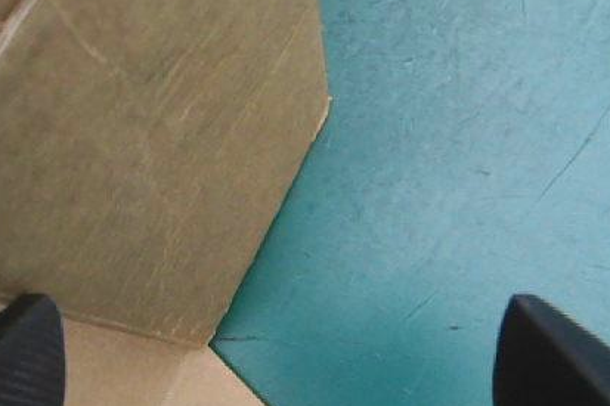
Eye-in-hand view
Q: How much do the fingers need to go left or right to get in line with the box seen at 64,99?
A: Roughly 3.2 cm to the left for the box seen at 64,99.
